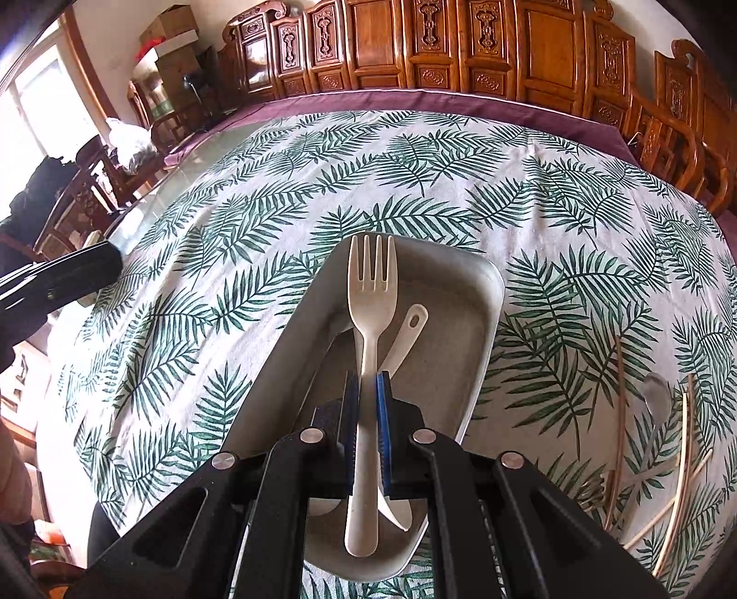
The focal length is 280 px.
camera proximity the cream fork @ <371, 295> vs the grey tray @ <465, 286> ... The cream fork.
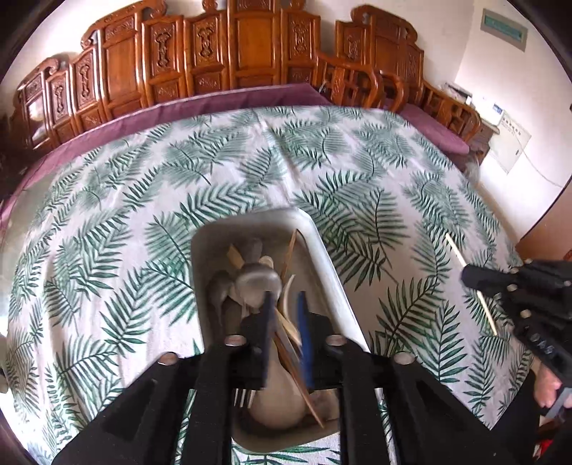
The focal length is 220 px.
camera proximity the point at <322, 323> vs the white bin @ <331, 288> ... The point at <322, 323>.
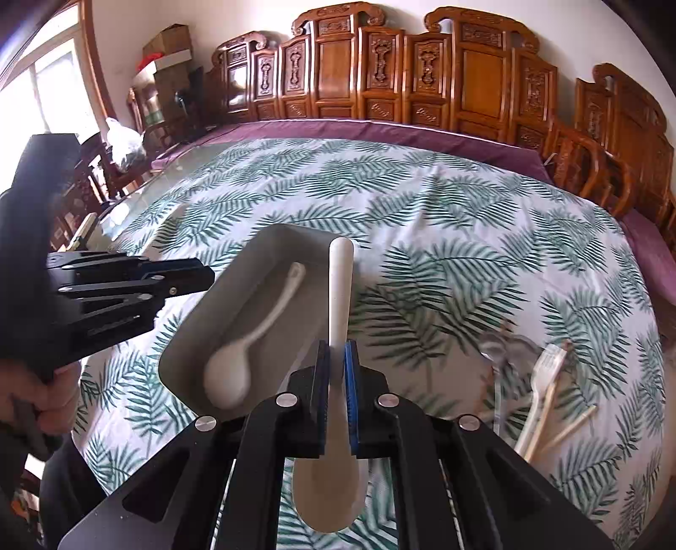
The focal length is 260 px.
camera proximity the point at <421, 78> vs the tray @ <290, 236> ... The tray @ <290, 236>.
